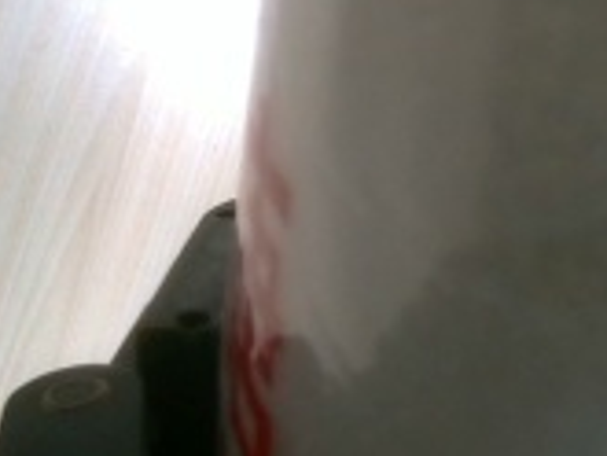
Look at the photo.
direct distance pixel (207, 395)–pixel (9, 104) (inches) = 7
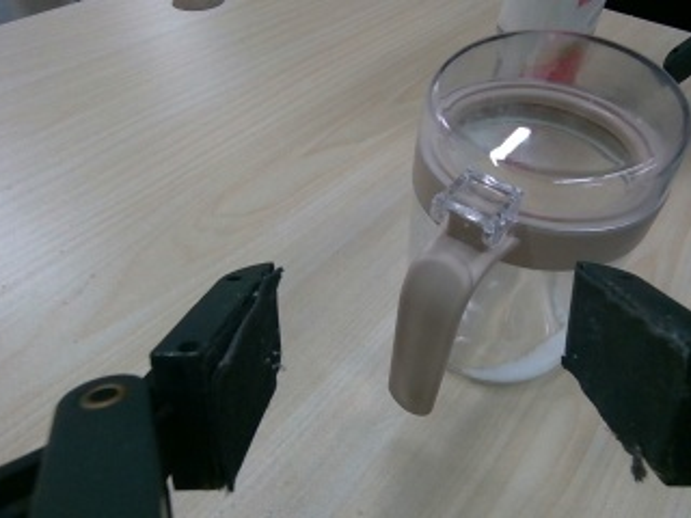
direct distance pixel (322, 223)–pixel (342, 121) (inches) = 4
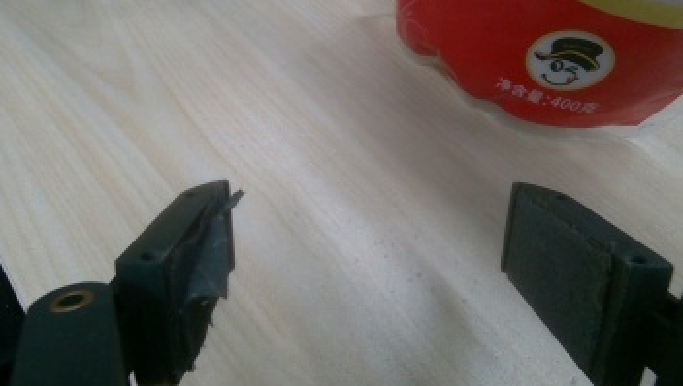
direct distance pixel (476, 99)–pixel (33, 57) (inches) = 7
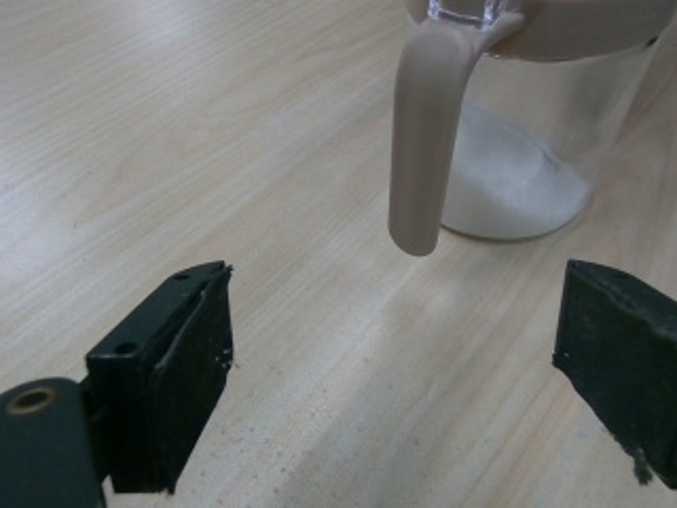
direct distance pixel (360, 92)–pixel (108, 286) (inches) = 6
